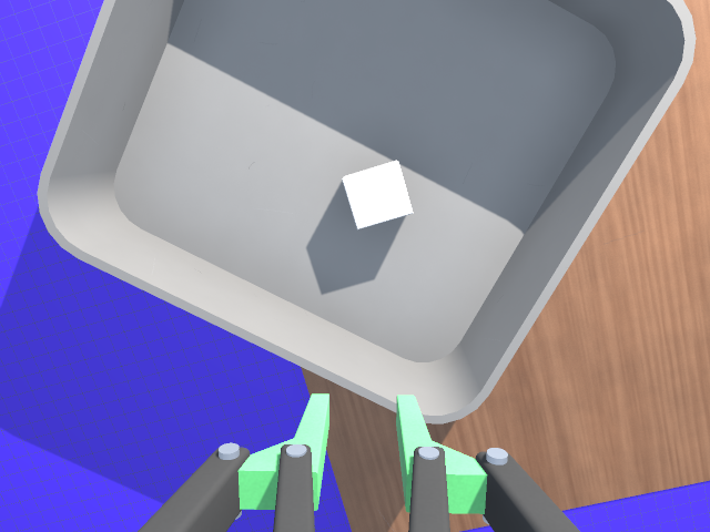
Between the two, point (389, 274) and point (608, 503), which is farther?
point (608, 503)

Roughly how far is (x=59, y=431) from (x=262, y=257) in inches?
8.34

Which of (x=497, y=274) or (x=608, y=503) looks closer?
(x=497, y=274)

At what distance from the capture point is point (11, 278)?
385 millimetres

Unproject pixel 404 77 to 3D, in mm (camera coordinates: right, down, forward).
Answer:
(31, -119, 341)

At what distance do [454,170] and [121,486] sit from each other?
345mm

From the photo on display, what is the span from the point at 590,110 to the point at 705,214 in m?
0.10

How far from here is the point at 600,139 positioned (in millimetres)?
315

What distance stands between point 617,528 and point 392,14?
40.5 centimetres

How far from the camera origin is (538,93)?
34.1 centimetres

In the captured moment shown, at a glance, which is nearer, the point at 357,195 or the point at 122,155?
the point at 357,195

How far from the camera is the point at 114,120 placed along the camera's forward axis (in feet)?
1.06

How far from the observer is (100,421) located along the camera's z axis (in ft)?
1.34

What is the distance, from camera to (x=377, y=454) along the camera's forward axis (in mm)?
405

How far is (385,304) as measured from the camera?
37.5 cm

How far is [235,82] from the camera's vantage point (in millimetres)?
345

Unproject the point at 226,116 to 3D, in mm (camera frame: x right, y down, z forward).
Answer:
(-83, -97, 350)

